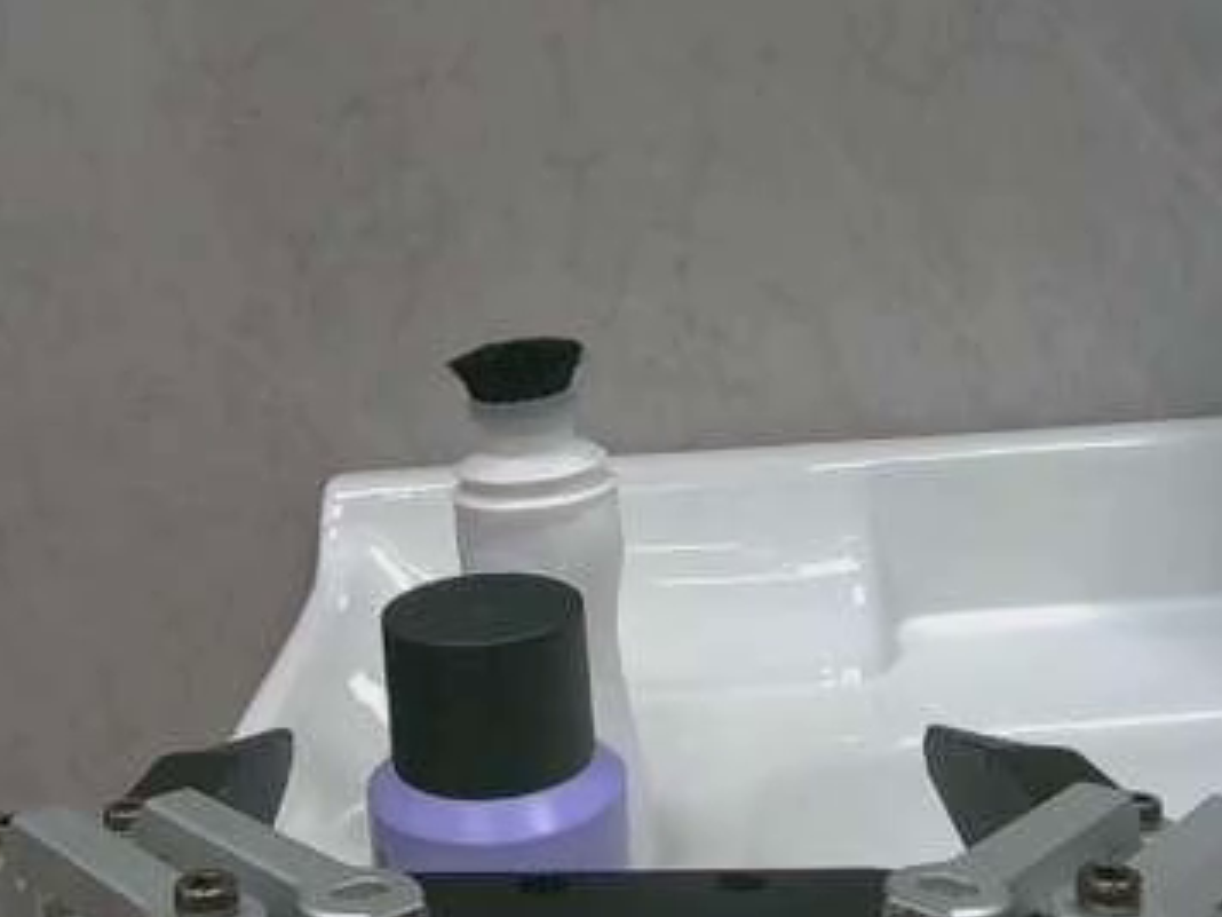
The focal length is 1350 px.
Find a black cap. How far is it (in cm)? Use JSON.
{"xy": [485, 650], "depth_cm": 21.5}
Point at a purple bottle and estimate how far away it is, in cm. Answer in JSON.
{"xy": [502, 784], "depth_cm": 21.6}
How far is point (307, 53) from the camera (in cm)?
51.8
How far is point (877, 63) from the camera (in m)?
0.519
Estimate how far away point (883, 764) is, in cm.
43.9
